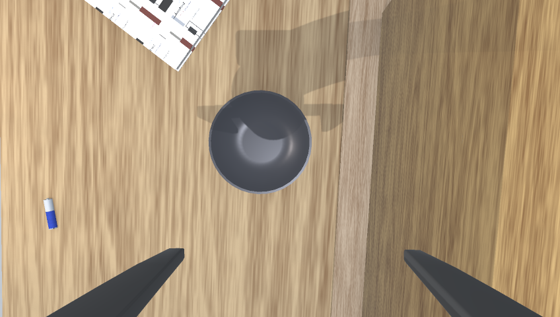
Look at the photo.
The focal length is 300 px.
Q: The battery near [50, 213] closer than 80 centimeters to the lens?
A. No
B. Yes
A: B
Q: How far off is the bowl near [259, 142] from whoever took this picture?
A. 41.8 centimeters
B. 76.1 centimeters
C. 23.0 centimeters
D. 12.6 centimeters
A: A
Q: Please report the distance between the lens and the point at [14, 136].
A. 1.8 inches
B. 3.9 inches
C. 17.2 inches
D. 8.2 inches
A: C
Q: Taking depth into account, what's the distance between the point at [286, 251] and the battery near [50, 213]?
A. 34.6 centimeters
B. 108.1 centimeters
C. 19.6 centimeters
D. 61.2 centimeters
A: A
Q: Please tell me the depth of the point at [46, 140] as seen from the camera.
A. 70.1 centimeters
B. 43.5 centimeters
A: B
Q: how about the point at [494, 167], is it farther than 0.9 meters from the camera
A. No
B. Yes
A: A
